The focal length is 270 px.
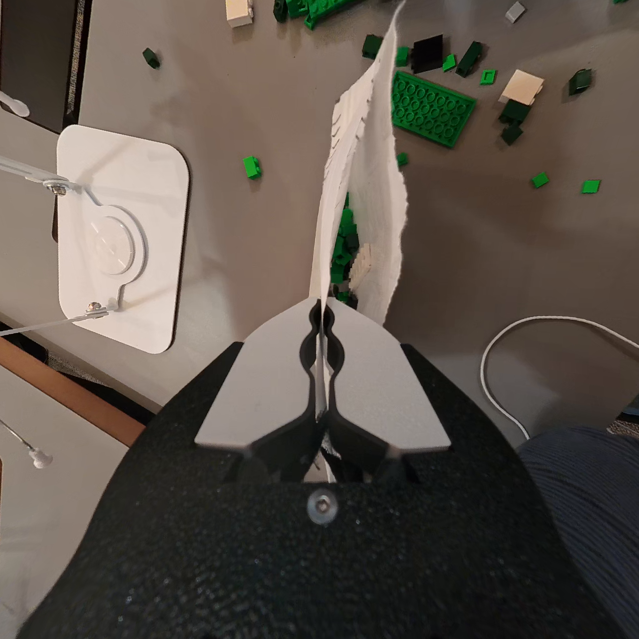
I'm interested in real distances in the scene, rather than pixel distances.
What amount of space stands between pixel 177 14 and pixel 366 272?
0.306 meters

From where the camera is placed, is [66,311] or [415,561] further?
[66,311]

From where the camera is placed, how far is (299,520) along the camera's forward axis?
1.88 inches

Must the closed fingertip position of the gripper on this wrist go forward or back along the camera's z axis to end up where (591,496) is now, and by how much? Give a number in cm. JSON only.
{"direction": "forward", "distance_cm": 2.3}

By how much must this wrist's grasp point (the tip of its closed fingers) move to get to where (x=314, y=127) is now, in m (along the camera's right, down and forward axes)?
(-0.005, -0.156, 0.087)

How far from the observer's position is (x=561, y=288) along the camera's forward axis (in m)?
0.210

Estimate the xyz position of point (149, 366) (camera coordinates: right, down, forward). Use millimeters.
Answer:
(-211, 59, 332)

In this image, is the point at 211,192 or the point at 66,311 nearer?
the point at 211,192

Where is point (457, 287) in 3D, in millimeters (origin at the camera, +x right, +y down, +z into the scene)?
(117, -28, 228)

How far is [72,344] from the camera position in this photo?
356 millimetres

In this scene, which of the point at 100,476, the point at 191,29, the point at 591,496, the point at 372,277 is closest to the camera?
the point at 372,277

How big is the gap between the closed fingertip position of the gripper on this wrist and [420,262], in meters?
0.130

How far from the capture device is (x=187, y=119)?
25.6 centimetres

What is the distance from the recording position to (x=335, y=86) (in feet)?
0.722

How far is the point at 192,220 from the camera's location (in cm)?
27.7

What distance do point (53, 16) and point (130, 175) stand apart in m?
0.166

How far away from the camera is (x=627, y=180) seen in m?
0.187

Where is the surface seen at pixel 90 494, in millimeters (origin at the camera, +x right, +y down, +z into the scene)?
(-288, 219, 336)

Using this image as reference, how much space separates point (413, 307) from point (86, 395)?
400 mm

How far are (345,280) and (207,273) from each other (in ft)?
0.540

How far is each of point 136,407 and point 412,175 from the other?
41.3cm

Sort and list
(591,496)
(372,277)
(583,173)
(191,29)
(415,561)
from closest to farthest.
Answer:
(415,561) < (372,277) < (591,496) < (583,173) < (191,29)

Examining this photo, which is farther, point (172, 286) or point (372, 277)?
point (172, 286)

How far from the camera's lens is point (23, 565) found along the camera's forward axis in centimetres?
42.0

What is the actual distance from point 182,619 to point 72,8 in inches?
18.39

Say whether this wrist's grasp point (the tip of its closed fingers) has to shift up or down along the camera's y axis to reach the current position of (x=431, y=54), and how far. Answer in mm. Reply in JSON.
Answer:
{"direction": "up", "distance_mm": 183}

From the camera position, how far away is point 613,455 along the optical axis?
7.07 inches
